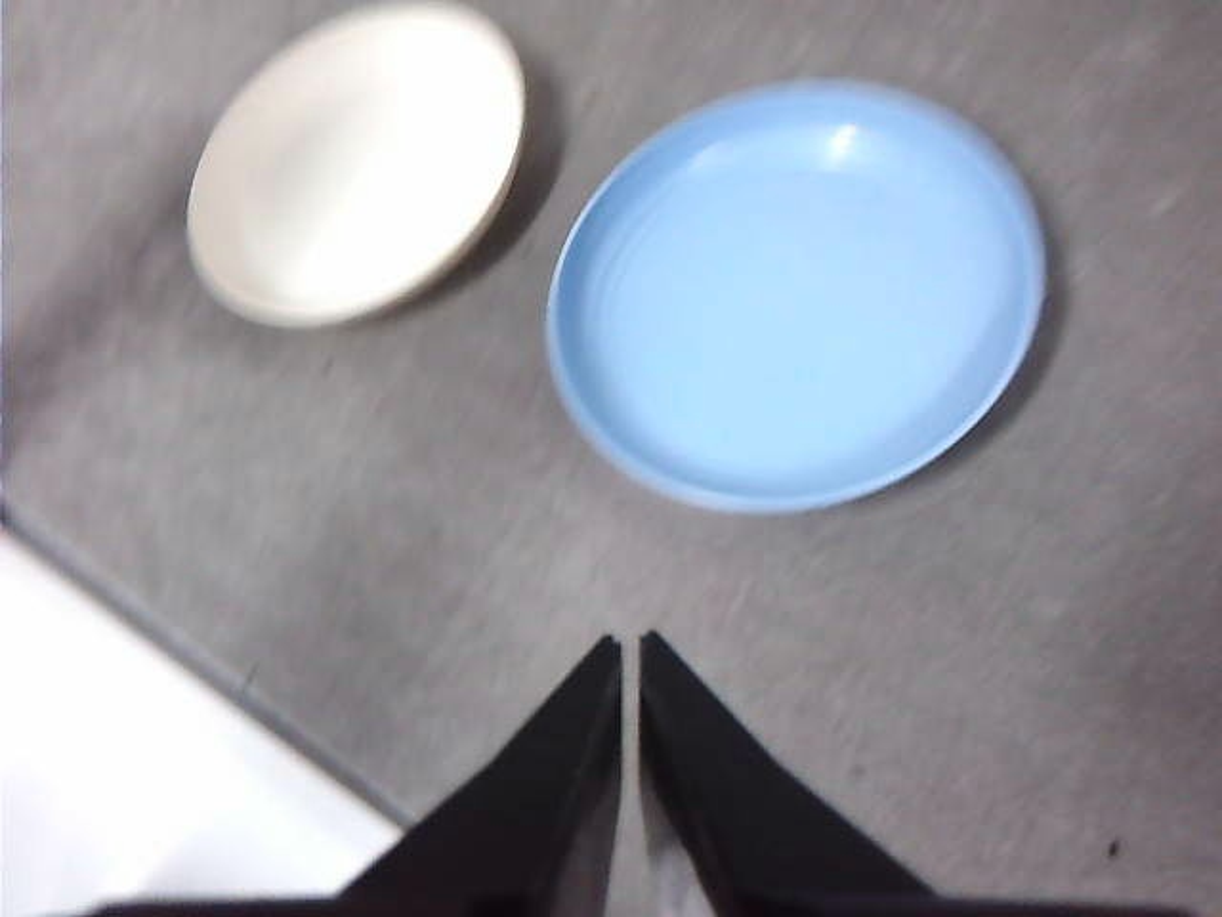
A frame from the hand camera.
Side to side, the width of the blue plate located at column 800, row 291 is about 0.203 metres.
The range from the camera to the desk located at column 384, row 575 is 0.392 metres.
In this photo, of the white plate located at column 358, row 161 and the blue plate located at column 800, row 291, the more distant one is the white plate.
